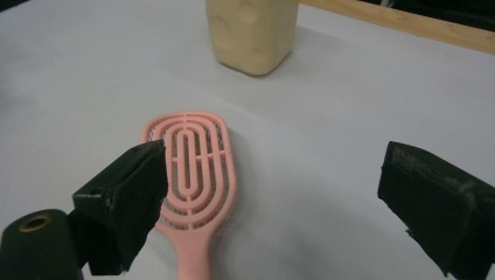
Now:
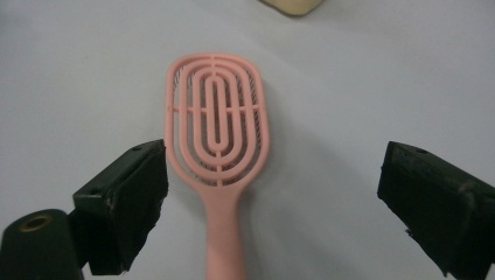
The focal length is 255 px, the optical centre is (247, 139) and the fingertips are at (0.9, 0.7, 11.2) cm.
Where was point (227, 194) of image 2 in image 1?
[198, 236]
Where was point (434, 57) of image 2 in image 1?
[388, 98]
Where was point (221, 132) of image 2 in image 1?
[191, 178]
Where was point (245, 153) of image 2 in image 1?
[214, 195]
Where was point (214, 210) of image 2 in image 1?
[185, 254]
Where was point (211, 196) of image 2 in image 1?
[183, 240]
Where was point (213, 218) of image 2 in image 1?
[184, 263]
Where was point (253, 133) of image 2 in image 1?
[221, 176]
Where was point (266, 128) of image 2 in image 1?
[233, 170]
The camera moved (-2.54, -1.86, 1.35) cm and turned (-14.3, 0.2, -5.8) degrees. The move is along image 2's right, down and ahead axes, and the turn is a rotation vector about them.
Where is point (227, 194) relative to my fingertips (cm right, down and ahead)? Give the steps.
Match in image 1: (198, 236)
Lens distortion: small
Corrected for the turn = (198, 236) rotated by (14.3, -0.2, 5.8) degrees = (194, 163)
Disparity in x = 194 − 227 = -33 px
Pixels from centre = 194 − 247 = -53 px
Depth = (focal length × move right − pixels from centre × move ahead) ÷ disparity = (255 × (-2.54) − (-53) × 1.35) ÷ (-33) = (-647.7 − (-71.55)) ÷ (-33) = -576.15 ÷ (-33) = 17.5 cm
Right of the camera = (x − centre x) × depth ÷ focal length = (227 − 247) × 17.5 ÷ 255 = -1.4 cm
Down from the camera = (y − centre y) × depth ÷ focal length = (194 − 139) × 17.5 ÷ 255 = 3.8 cm
From the fingertips = (right, down, depth) − fingertips = (-1.4, 3.8, 17.5) − (0.9, 0.7, 11.2) = (-2.3, 3.1, 6.3) cm
Is that point where the fingertips would close? no
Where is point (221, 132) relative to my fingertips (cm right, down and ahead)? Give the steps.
Match in image 1: (191, 178)
Lens distortion: small
Corrected for the turn = (191, 178) rotated by (14.3, -0.2, 5.8) degrees = (190, 108)
Disparity in x = 190 − 221 = -31 px
Pixels from centre = 190 − 247 = -57 px
Depth = (focal length × move right − pixels from centre × move ahead) ÷ disparity = (255 × (-2.54) − (-57) × 1.35) ÷ (-31) = (-647.7 − (-76.95)) ÷ (-31) = -570.75 ÷ (-31) = 18.4 cm
Right of the camera = (x − centre x) × depth ÷ focal length = (221 − 247) × 18.4 ÷ 255 = -1.9 cm
Down from the camera = (y − centre y) × depth ÷ focal length = (132 − 139) × 18.4 ÷ 255 = -0.5 cm
From the fingertips = (right, down, depth) − fingertips = (-1.9, -0.5, 18.4) − (0.9, 0.7, 11.2) = (-2.8, -1.2, 7.2) cm
Is that point where the fingertips would close? no
